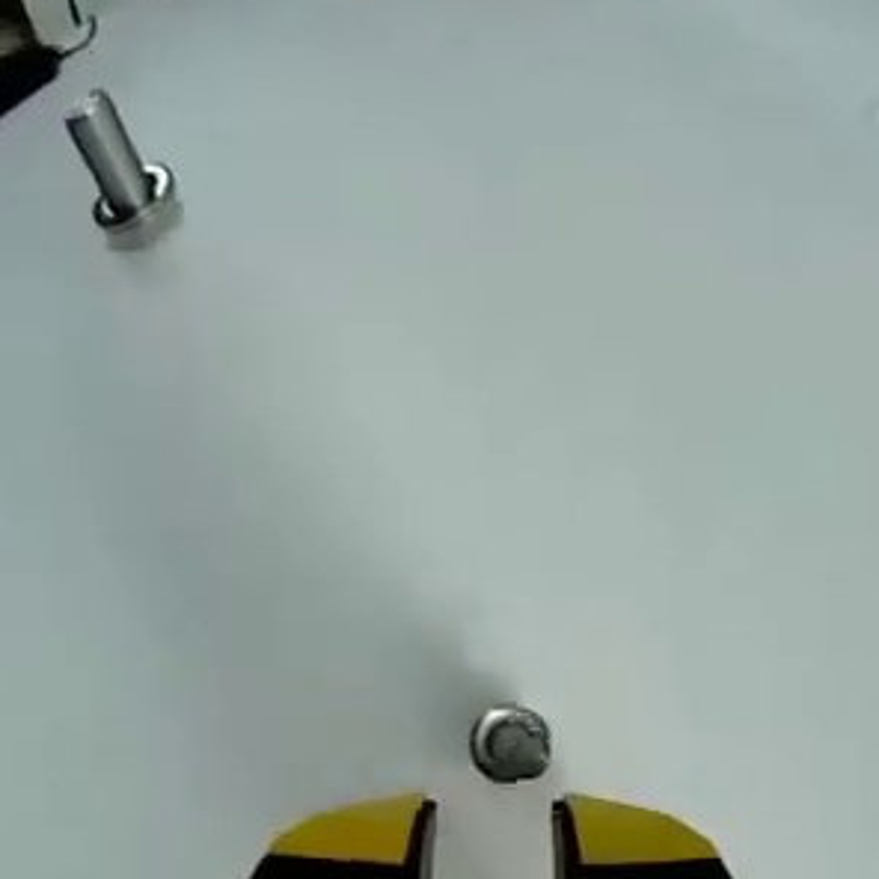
To make the small round silver metal washer at (512, 743) bump the short grey metal threaded stud at (114, 164) by a sideways shove, should the shove go rightward or leftward, as the camera sees it?
Leftward
If this camera image were flipped horizontally once, which side of the small round silver metal washer at (512, 743) would the short grey metal threaded stud at (114, 164) be on: left or right?
Right
